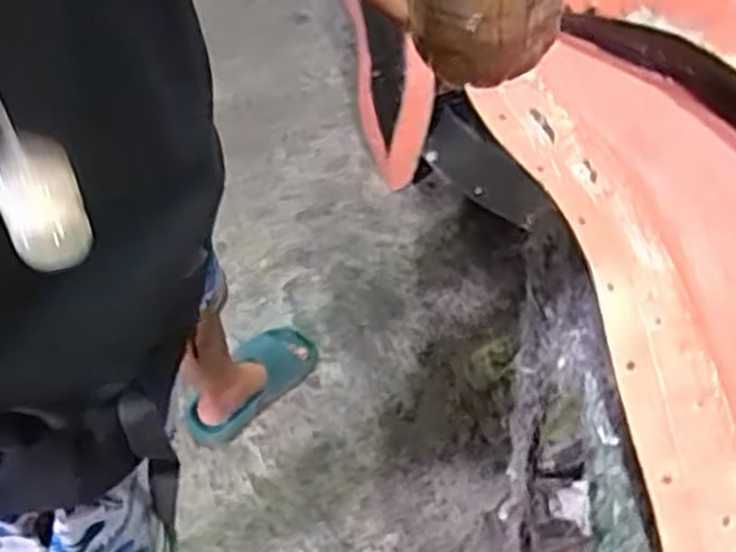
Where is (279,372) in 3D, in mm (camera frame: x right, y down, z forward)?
(-161, 178, 1504)

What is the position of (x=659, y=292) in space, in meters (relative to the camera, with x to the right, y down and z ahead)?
(0.237, 0.016, 0.700)

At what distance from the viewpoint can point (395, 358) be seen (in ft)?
5.193

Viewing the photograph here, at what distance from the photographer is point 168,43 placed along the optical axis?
0.408 m

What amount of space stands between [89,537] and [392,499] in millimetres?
870

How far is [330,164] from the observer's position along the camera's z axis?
1.832 metres

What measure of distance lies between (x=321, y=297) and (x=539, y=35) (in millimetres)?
1212

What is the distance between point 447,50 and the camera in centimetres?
44.1

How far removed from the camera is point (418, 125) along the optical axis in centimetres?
172.5

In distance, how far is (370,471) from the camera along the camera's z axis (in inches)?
57.48

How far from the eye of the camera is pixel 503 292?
166.5 centimetres

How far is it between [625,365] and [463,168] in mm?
1072

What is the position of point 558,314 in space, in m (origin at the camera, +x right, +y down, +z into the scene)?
(0.171, 0.038, 0.771)

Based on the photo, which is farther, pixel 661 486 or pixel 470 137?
pixel 470 137

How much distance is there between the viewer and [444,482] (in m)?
1.455

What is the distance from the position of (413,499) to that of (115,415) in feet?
3.228

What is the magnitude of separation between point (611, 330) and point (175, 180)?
0.397m

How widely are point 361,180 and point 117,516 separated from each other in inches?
49.36

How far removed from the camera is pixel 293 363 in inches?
59.86
